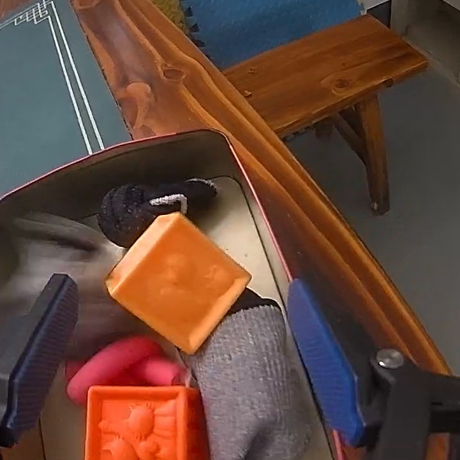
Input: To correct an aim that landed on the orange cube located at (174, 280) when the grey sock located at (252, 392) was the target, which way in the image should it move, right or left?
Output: right
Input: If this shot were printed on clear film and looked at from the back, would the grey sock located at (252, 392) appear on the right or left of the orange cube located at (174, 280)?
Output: left
